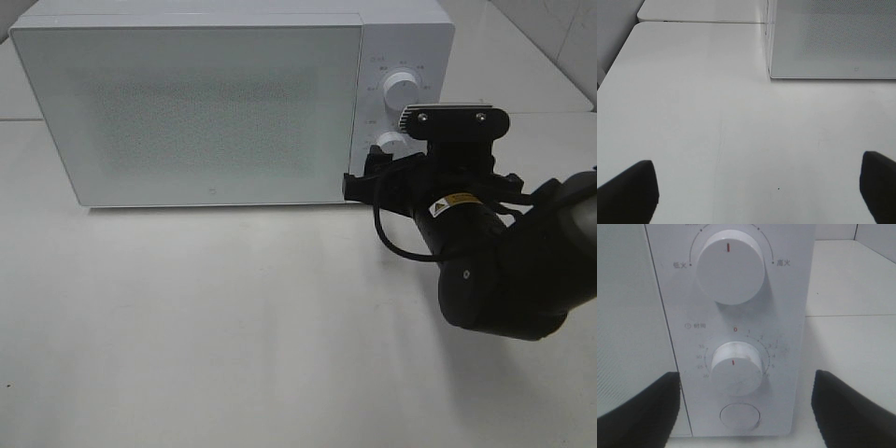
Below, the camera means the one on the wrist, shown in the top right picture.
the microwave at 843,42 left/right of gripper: Right.
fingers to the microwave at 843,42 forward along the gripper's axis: 30.5 cm.
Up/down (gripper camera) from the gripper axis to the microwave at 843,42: Up.
